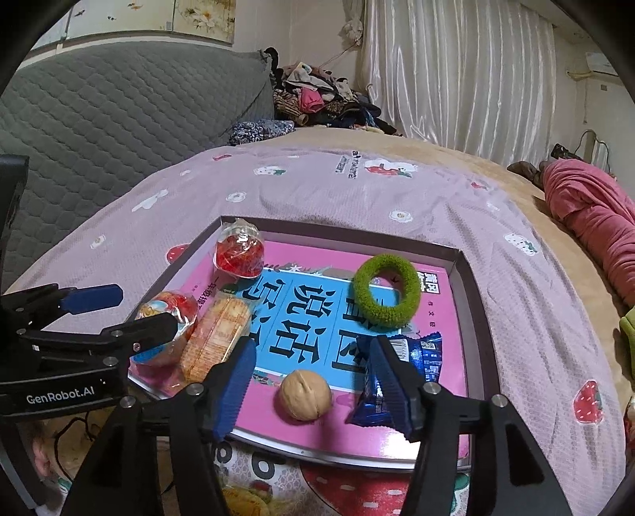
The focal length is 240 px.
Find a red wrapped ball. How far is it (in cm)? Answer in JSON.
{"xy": [238, 254], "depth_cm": 21.8}
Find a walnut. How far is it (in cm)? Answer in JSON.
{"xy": [304, 394], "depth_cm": 13.5}
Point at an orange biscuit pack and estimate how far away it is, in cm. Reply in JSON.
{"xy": [218, 337], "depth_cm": 16.4}
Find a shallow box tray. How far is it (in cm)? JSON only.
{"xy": [472, 301], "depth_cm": 20.1}
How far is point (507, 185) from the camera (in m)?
0.652
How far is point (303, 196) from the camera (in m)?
0.385
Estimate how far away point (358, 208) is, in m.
0.354
